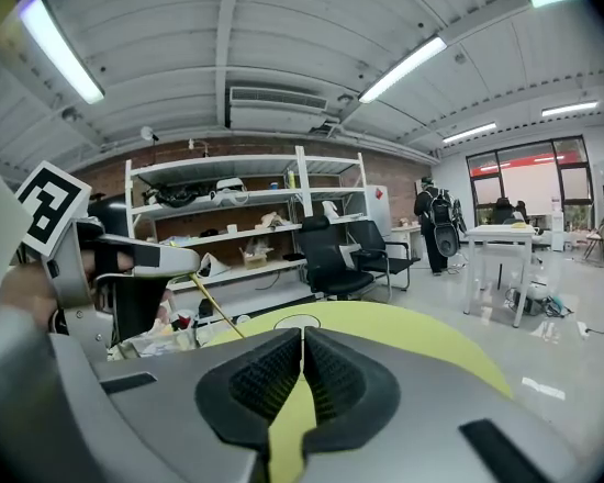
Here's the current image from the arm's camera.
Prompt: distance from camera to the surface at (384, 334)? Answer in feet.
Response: 1.3 ft

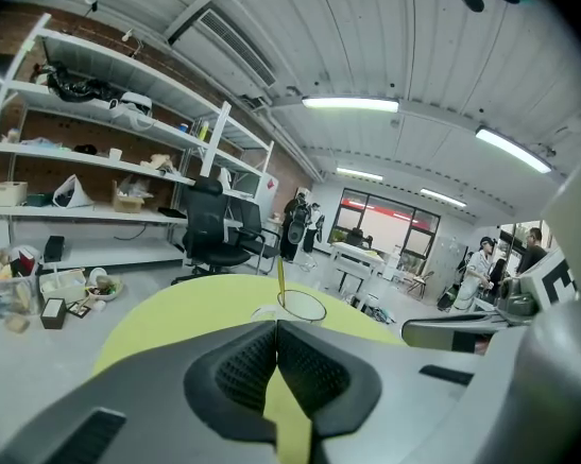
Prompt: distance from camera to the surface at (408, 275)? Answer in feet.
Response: 16.9 ft

